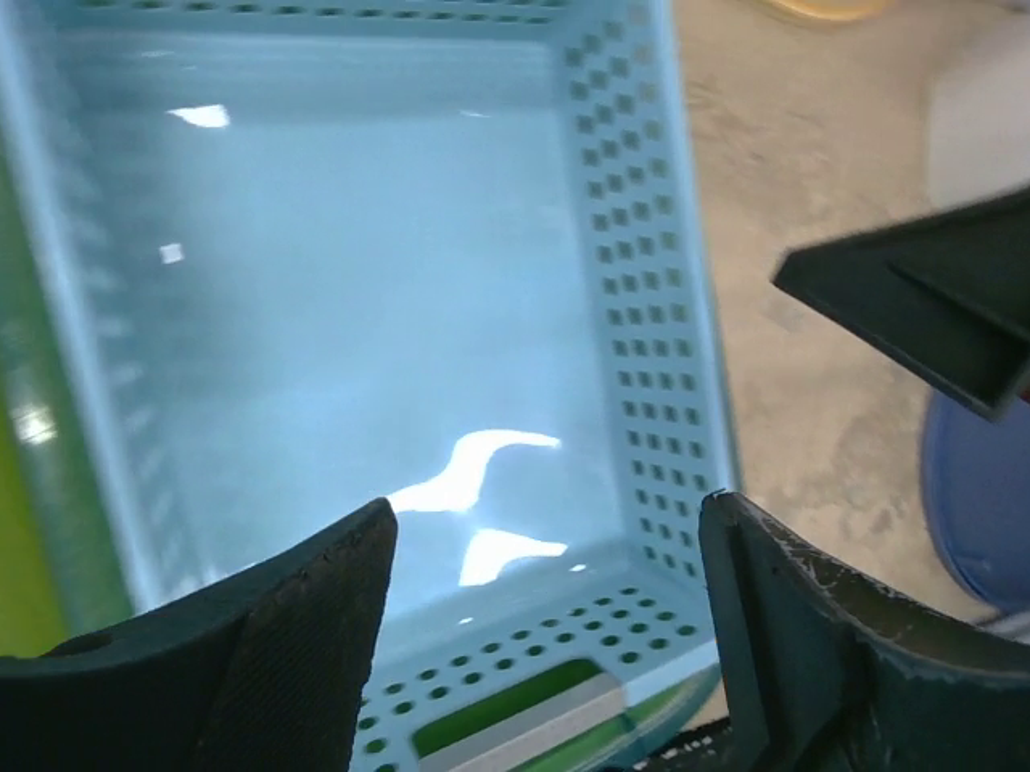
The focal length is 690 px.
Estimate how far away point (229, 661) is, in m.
0.078
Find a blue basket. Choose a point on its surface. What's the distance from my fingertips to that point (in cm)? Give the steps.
Where the fingertips would meet: pixel (559, 510), depth ≈ 14.8 cm
Blue basket: pixel (356, 192), depth ≈ 29.4 cm
Ahead = object depth - fingertip depth = 29.4 - 14.8 = 14.6 cm
Right of the fingertips ≈ -9.5 cm
Down from the fingertips ≈ -11.1 cm
Distance = sqrt(ahead^2 + right^2 + down^2) = sqrt(14.6^2 + (-9.5)^2 + (-11.1)^2) = 20.7 cm
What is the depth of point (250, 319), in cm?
27.4
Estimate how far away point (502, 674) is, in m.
0.290
